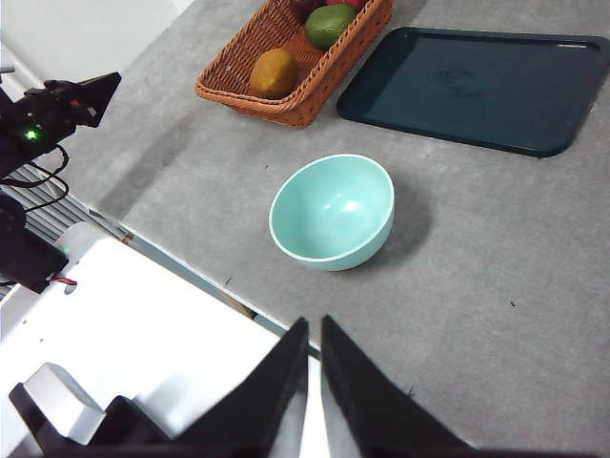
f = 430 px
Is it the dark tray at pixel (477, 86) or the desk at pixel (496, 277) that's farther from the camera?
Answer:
The dark tray.
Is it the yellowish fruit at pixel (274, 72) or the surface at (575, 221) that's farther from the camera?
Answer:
The yellowish fruit at pixel (274, 72).
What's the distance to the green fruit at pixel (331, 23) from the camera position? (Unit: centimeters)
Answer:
About 55.5 centimeters.
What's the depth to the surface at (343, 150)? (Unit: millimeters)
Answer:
About 505 millimeters.
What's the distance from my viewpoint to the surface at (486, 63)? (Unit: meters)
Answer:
About 0.487 meters.
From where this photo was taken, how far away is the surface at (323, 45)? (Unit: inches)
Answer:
About 22.8 inches.
